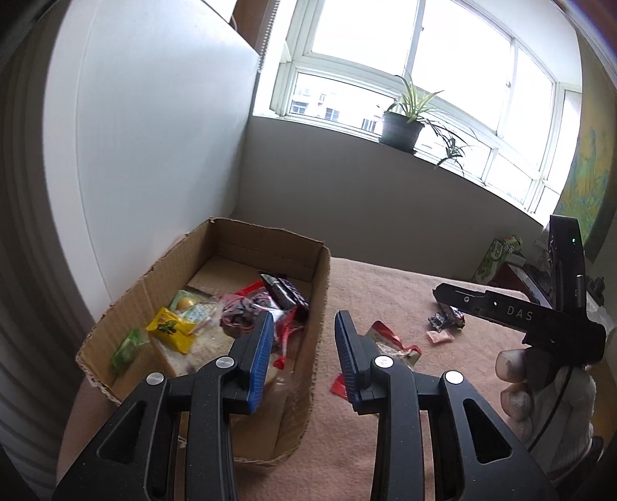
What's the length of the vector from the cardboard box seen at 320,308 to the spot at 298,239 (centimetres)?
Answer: The distance separating the cardboard box seen at 320,308 and the spot at 298,239 is roughly 11.3 centimetres.
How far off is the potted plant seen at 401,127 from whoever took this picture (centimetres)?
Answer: From where the picture was taken, the potted plant seen at 401,127 is about 62.8 centimetres away.
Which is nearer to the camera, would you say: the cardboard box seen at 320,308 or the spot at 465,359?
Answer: Between the spot at 465,359 and the cardboard box seen at 320,308, the nearer to the camera turns out to be the cardboard box seen at 320,308.
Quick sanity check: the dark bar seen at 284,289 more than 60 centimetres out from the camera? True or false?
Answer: False.
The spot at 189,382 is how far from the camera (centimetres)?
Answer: Looking through the camera, the spot at 189,382 is about 6.8 centimetres away.
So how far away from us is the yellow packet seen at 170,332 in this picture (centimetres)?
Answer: The picture puts the yellow packet seen at 170,332 at a depth of 15.8 centimetres.
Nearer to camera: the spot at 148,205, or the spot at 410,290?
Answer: For the spot at 148,205 versus the spot at 410,290, closer to the camera is the spot at 148,205.
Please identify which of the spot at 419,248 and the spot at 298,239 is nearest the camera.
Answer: Between the spot at 419,248 and the spot at 298,239, the lens is nearest to the spot at 298,239.
